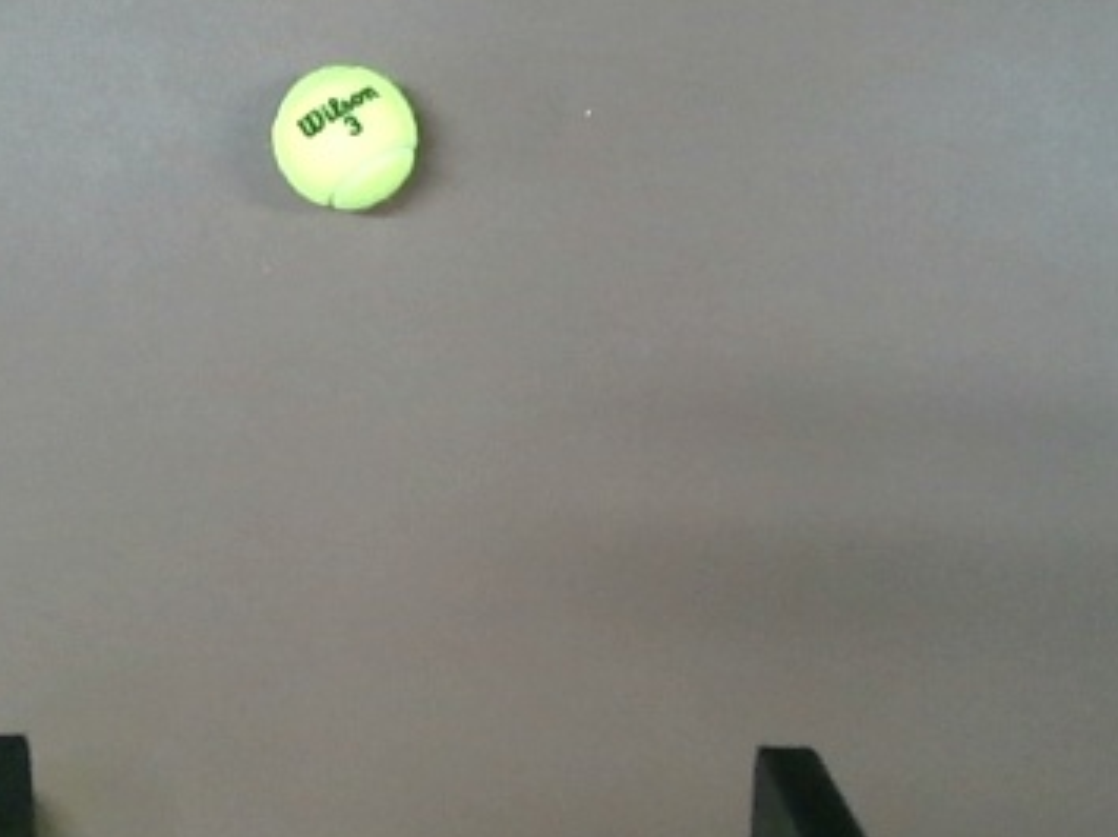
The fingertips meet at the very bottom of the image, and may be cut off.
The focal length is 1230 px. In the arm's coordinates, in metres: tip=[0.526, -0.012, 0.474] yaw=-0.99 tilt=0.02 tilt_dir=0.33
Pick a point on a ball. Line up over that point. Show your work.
Ball: at (345, 134)
Where the gripper would land: (448, 408)
Offset right in the picture ≈ -0.043 m
Offset up in the picture ≈ 0.136 m
Picture right, in the arm's axes = (cos(yaw), sin(yaw)) = (cos(-0.99), sin(-0.99)) = (0.549, -0.836)
Picture up, in the arm's axes = (-sin(yaw), cos(yaw)) = (0.836, 0.549)
Move = offset right · picture right + offset up · picture up = -0.043 · (0.549, -0.836) + 0.136 · (0.836, 0.549) = (0.090, 0.111) m
Goal = tip + move = (0.526, -0.012) + (0.090, 0.111) = (0.616, 0.099) m
Length of the move = √(0.090² + 0.111²) = 0.143 m
Lined up before moving (within 0.02 m)? 0.143 ≥ 0.02, so no
